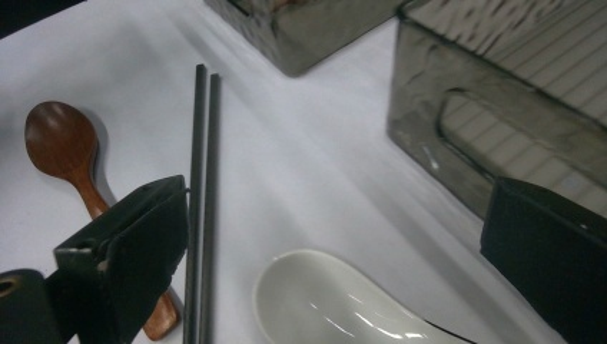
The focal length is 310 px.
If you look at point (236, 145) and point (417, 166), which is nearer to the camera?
point (417, 166)

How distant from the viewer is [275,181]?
17.6 cm

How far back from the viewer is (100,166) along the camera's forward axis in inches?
7.88

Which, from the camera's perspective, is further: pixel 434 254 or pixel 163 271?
pixel 434 254

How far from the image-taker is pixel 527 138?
0.333 ft

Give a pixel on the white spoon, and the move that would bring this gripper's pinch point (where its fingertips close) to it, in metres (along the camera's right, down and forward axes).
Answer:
(337, 307), offset (0.006, 0.050, 0.022)

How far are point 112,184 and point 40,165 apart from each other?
0.157 ft

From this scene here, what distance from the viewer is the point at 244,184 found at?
0.585ft

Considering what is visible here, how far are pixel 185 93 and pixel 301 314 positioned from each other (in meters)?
0.171

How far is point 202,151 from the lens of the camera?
194 millimetres

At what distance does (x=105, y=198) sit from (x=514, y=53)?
272mm

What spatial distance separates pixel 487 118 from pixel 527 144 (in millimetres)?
16

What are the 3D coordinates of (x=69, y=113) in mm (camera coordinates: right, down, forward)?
(-156, -39, 206)

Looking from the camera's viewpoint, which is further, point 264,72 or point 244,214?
point 264,72

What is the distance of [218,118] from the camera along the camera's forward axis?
0.207 metres

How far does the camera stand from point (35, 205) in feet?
0.631

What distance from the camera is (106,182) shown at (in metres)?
0.193

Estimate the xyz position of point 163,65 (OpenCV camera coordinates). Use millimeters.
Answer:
(-109, -85, 244)
